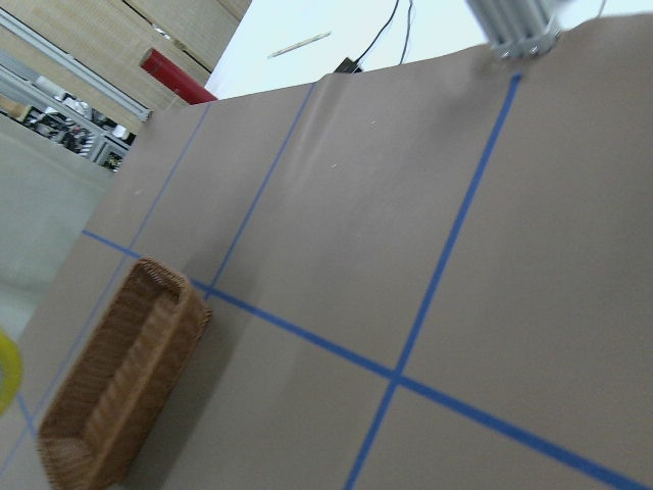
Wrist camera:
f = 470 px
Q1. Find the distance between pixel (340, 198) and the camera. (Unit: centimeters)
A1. The depth is 63.2 cm.

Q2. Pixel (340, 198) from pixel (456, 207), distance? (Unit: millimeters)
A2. Straight line: 174 mm.

